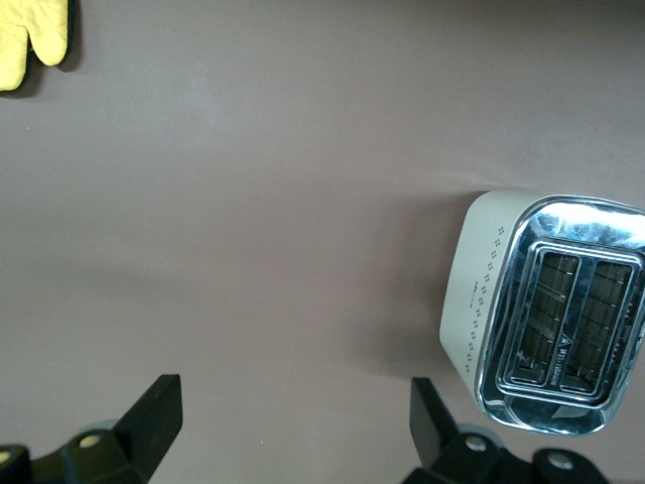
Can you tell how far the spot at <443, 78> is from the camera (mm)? 523
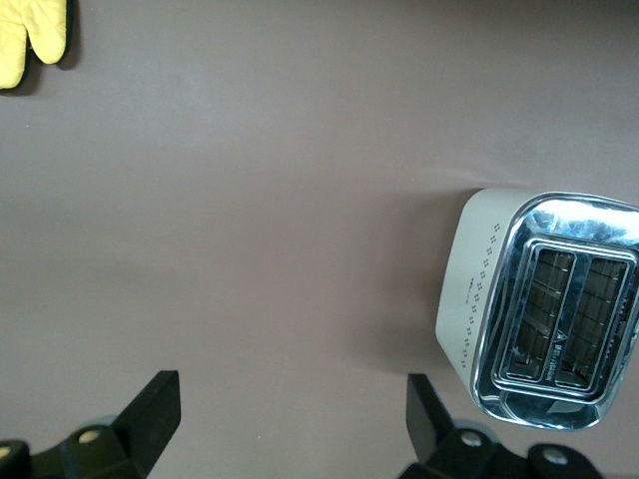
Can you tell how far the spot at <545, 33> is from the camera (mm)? 509
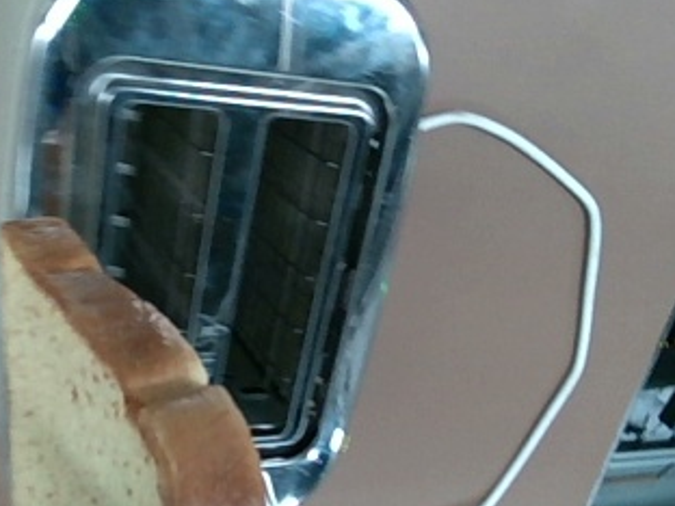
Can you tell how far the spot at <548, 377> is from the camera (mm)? 687
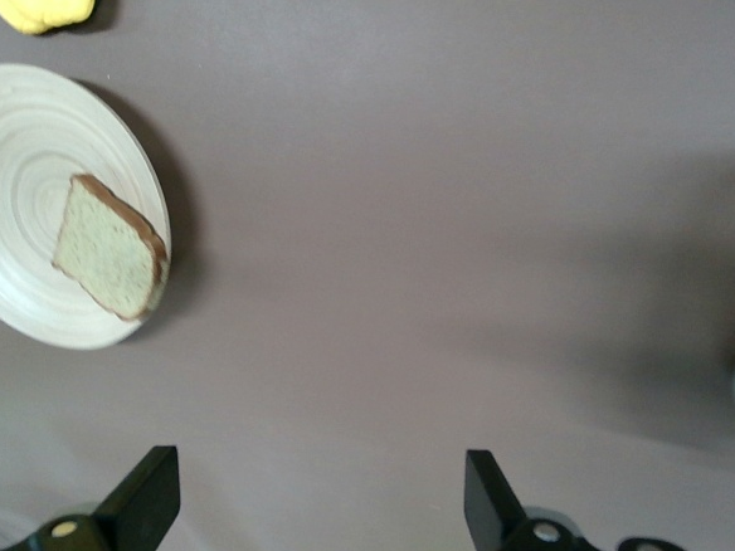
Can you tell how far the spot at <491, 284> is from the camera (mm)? 467
